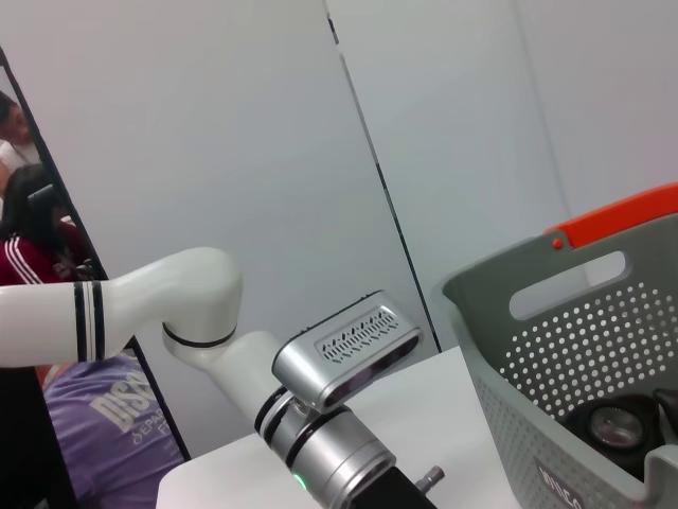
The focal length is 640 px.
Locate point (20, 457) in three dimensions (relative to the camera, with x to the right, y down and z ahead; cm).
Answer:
(-43.1, 26.4, 86.0)

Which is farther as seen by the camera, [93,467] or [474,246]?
[93,467]

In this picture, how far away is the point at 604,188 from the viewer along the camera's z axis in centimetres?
78.3

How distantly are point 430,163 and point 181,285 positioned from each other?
47.1cm

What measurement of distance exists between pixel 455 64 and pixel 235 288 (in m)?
0.482

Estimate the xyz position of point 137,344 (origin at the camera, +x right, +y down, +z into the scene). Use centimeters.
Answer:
(-27.8, 11.4, 86.1)

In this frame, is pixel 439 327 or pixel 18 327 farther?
pixel 439 327

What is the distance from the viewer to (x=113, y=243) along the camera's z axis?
0.834m

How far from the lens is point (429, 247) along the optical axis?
887mm

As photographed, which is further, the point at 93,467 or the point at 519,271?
the point at 93,467

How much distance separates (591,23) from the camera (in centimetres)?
70.2

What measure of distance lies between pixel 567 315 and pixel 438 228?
0.337 meters

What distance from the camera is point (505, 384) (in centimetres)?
40.6

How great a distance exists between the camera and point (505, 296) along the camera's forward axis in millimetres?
543

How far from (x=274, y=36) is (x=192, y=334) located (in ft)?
1.478

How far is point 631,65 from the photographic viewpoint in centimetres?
67.8

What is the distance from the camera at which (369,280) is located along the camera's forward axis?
2.917 feet

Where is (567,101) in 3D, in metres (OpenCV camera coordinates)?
(0.267, -0.190, 0.780)

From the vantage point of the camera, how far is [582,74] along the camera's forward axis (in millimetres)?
743

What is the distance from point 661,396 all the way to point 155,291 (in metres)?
0.408

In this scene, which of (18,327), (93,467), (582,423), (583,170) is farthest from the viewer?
(93,467)

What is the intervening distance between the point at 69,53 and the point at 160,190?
19.0cm

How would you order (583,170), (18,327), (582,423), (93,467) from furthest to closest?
(93,467) → (583,170) → (582,423) → (18,327)
